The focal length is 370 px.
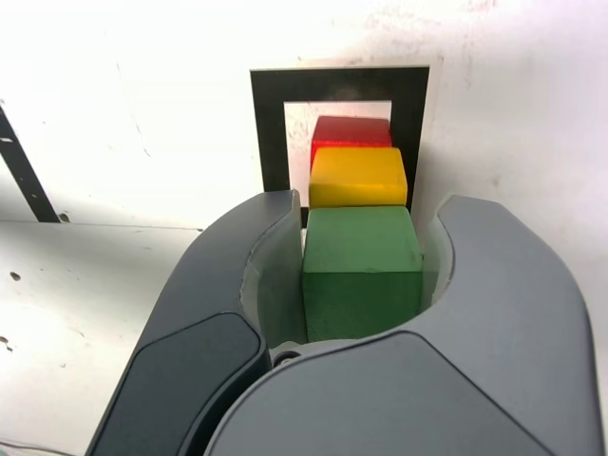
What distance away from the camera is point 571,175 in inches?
8.51

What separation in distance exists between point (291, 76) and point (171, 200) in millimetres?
124

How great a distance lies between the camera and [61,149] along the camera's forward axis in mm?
253

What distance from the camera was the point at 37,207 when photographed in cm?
28.6

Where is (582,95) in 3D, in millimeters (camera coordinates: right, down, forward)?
(147, -69, 192)

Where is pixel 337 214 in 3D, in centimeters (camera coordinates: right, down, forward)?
(1.4, -0.6, 14.7)

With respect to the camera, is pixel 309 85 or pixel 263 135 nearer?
pixel 309 85

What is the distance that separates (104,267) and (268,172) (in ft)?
0.58

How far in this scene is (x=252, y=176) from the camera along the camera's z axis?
0.24m

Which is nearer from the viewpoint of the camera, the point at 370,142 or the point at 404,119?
the point at 370,142

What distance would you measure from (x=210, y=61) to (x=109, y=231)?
161 mm

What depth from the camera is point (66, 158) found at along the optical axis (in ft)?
0.84

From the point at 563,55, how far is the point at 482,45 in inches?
1.59

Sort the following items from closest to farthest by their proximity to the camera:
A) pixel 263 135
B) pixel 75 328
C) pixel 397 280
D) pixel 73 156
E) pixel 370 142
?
1. pixel 397 280
2. pixel 370 142
3. pixel 263 135
4. pixel 73 156
5. pixel 75 328

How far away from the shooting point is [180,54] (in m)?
0.21

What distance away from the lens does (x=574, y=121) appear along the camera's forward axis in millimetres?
199

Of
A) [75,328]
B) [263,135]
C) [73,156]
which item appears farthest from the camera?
[75,328]

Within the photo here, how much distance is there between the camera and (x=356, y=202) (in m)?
0.15

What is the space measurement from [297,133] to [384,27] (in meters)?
0.07

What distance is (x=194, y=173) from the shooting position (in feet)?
0.82

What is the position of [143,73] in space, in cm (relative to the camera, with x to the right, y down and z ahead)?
(-9.2, -9.1, 21.6)

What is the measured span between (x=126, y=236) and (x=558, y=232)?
12.12 inches

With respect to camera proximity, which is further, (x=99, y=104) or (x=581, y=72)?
(x=99, y=104)
